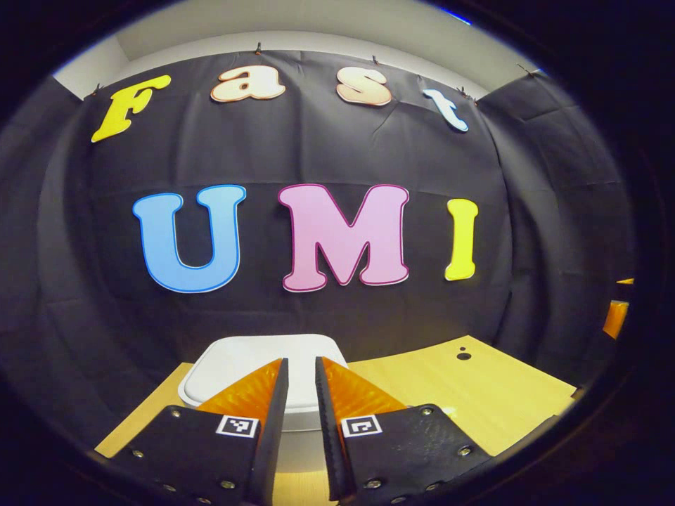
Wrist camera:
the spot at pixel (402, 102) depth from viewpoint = 613 millimeters
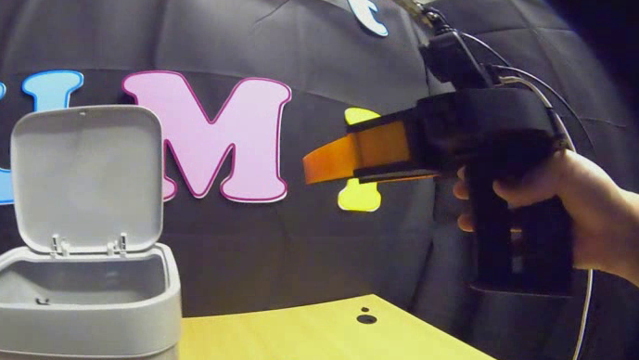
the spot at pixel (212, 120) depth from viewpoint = 572 millimeters
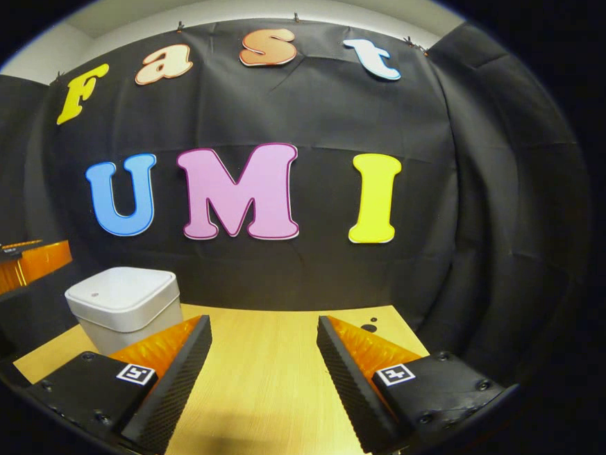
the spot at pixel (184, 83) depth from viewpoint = 494 millimeters
